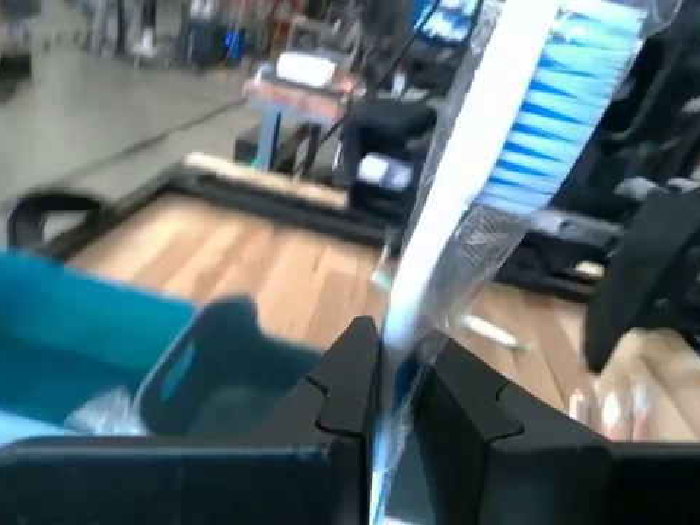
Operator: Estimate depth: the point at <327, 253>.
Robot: 24.1 inches
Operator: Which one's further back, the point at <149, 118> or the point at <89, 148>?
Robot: the point at <149, 118>
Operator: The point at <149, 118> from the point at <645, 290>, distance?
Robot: 169.9 inches
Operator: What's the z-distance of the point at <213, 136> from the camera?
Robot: 154.3 inches
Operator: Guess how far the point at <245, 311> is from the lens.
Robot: 13.4 inches
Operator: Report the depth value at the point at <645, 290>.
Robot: 6.6 inches
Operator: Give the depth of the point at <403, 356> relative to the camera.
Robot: 3.5 inches
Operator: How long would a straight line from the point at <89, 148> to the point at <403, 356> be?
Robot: 140.9 inches
